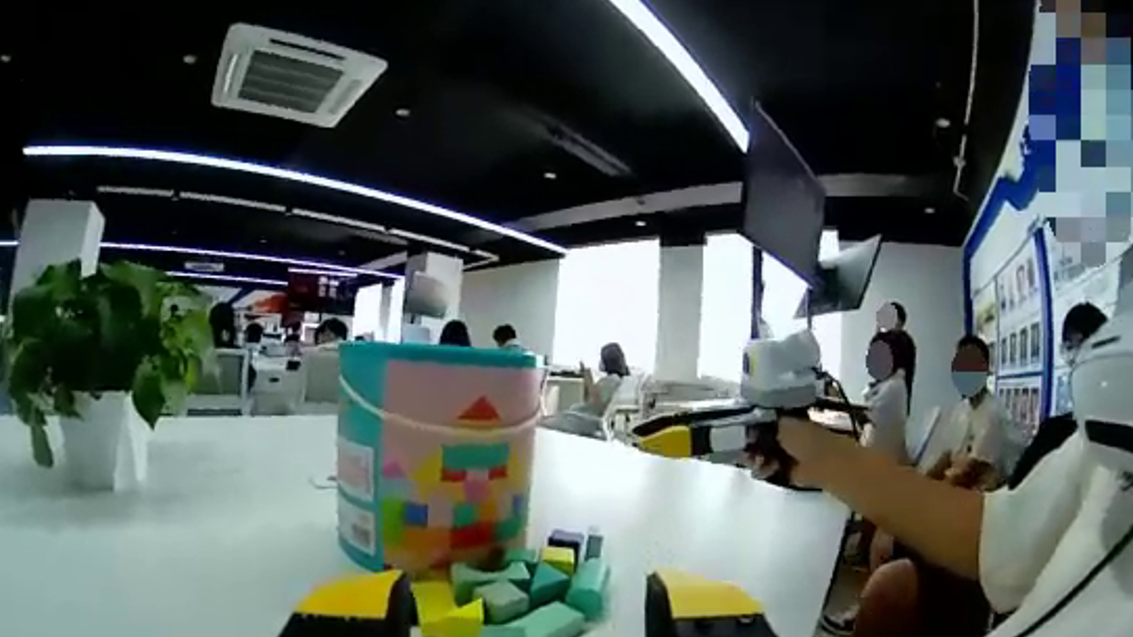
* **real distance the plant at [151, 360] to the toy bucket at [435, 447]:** 37.7 centimetres.
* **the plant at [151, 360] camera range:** 38.4 centimetres.
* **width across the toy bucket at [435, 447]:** 17.0 centimetres.
